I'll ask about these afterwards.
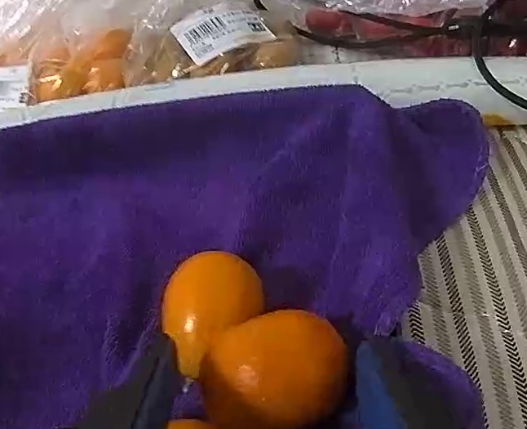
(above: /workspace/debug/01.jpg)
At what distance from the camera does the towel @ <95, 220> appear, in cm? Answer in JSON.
{"value_cm": 22.1}

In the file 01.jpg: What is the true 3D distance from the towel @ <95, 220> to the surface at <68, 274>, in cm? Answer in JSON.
{"value_cm": 3.1}

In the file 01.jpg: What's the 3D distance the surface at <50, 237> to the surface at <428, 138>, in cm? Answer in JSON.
{"value_cm": 17.4}

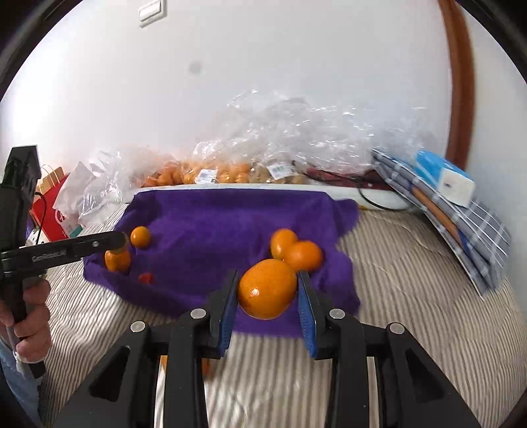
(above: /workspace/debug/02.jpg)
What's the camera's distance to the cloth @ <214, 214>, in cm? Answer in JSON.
{"value_cm": 32.8}

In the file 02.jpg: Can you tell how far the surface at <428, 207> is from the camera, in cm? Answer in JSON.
{"value_cm": 22.7}

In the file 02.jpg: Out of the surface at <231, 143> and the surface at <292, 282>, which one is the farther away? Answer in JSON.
{"value": "surface at <231, 143>"}

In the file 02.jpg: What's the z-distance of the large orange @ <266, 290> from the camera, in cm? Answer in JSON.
{"value_cm": 10.2}

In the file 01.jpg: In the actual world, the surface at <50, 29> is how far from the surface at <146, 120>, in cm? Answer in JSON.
{"value_cm": 16.5}

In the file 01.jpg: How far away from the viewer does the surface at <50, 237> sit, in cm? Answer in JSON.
{"value_cm": 22.0}

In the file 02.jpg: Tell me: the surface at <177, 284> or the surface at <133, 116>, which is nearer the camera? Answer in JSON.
{"value": "surface at <177, 284>"}

